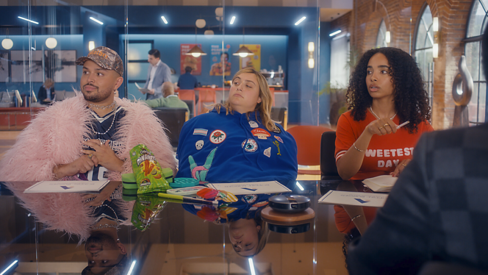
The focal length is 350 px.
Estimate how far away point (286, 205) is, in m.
0.948
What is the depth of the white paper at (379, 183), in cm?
133.8
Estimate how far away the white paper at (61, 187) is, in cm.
132.4
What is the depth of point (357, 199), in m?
1.132
